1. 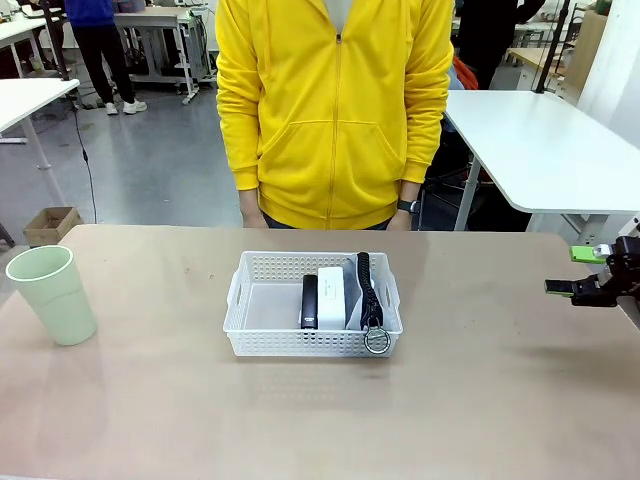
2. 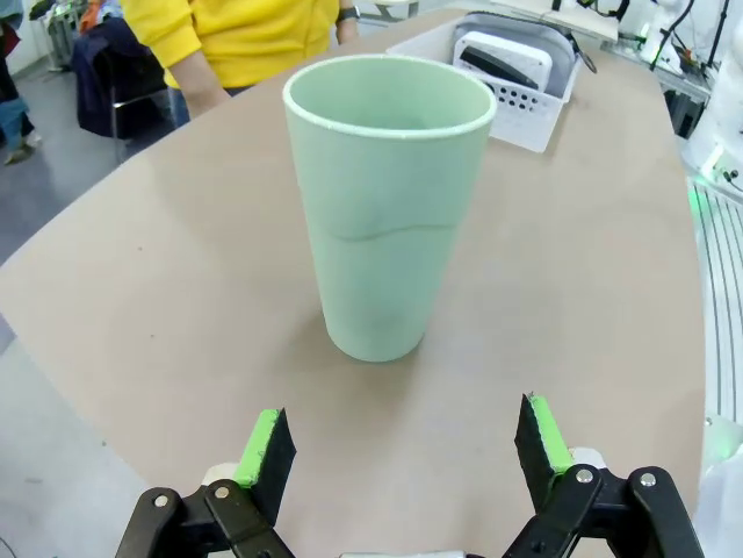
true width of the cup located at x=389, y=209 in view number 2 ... 7 centimetres
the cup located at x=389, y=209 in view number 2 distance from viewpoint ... 16 centimetres
